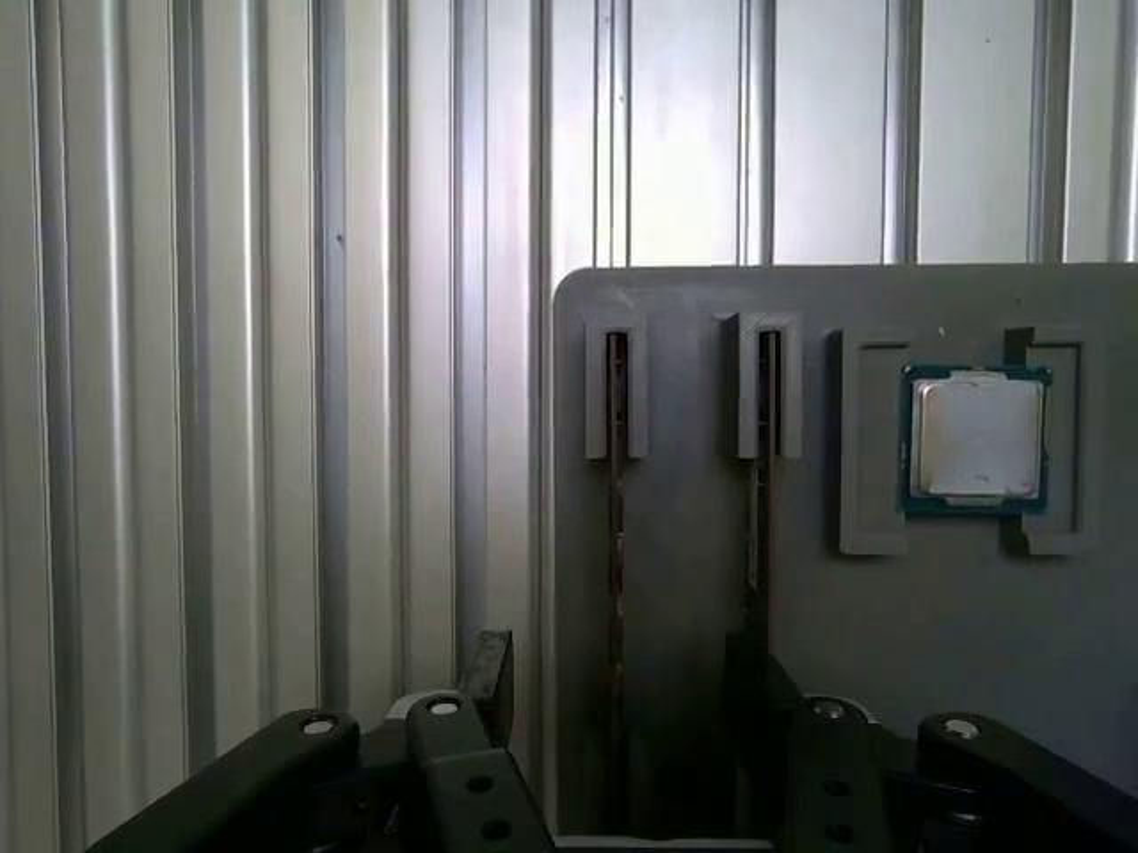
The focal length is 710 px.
The depth of the square silver processor is 17.3cm.
The breadth of the square silver processor is about 3.2cm.
